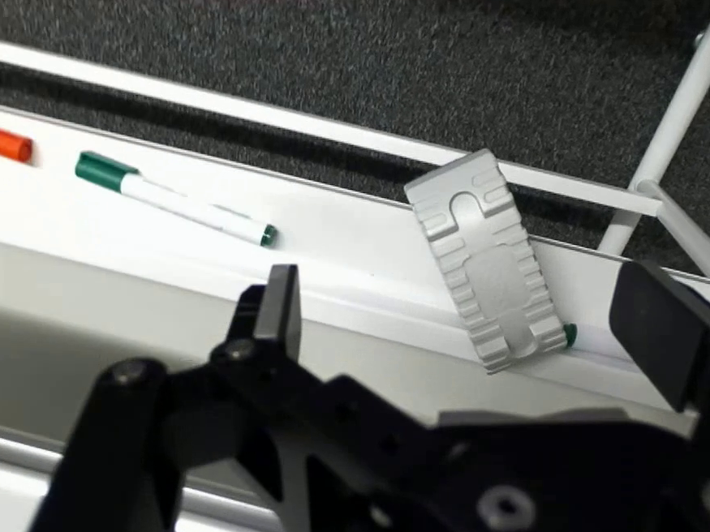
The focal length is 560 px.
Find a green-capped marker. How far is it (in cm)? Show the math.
Location: (179, 207)
Edge pixels: (78, 161), (276, 238)
Span in pixels = sqrt((276 - 78)^2 + (238 - 161)^2) = 212 px
Actual span ≈ 13.6 cm
Distance = focal length * actual span / span in pixels = 560 * 13.6 / 212 = 35.9 cm
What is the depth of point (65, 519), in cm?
8.0
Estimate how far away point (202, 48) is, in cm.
99.4
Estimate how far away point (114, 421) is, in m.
0.10
